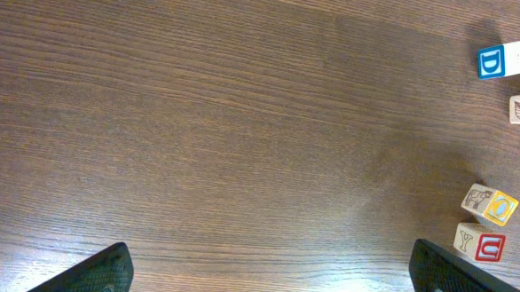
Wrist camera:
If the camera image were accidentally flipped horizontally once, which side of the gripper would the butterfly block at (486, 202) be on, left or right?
left

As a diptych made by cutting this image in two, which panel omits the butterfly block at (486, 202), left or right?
left

